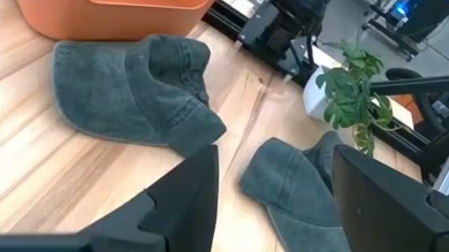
<question>Tell me how far the end effector's fingertips are from the hat seen at <129, 85>. Answer in a sentence.</question>
<answer>The fingertips are 0.334 metres from the hat seen at <129, 85>.</answer>
<question>The brim seen at <316, 244> — depth? Answer in a sentence.</question>
<answer>It's about 0.411 metres away.</answer>
<question>to point at the brim seen at <316, 244> how must the gripper move in left right and up down
Answer in a sentence.</question>
<answer>0.069 metres to the right and 0.236 metres down should do it.</answer>
